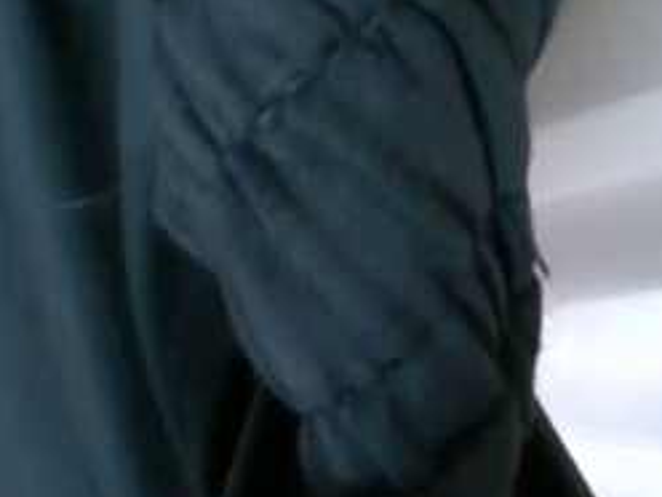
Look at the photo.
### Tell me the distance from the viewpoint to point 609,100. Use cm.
71.7 cm

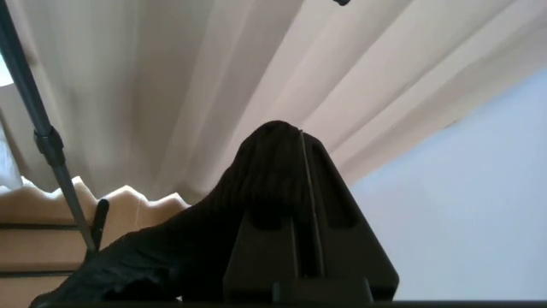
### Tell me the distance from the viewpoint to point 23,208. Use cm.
100.2 cm

